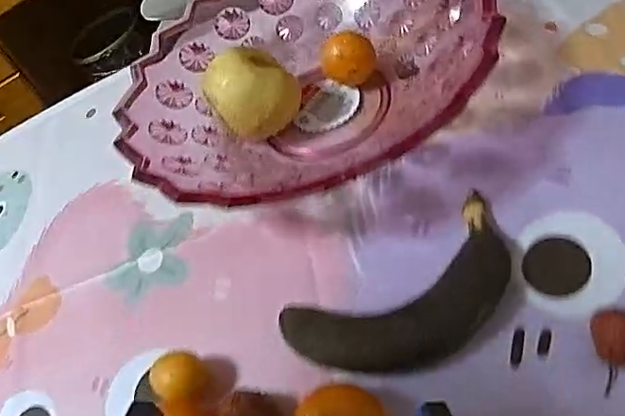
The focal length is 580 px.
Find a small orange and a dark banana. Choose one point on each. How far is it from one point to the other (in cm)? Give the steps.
Small orange: at (348, 58), depth: about 39.0 cm
Dark banana: at (403, 317), depth: about 28.6 cm
Offset across the image: about 17.4 cm
Depth offset = 39.0 - 28.6 = 10.4 cm
Total distance = sqrt(offset across the image^2 + depth offset^2) = sqrt(17.4^2 + 10.4^2) = 20.3 cm
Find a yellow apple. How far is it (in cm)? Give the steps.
Location: (250, 91)
Opposite edges: (222, 125), (276, 62)
Size in the image = sqrt((276 - 222)^2 + (125 - 62)^2) = 83 px
Actual size: about 5.8 cm
Distance from the camera = focal length * actual size / size in the image = 580 * 5.8 / 83 = 40.5 cm
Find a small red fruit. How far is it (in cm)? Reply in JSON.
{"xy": [618, 335], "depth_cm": 23.7}
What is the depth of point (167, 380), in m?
0.318
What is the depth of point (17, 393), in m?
0.393
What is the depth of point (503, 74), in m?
0.377
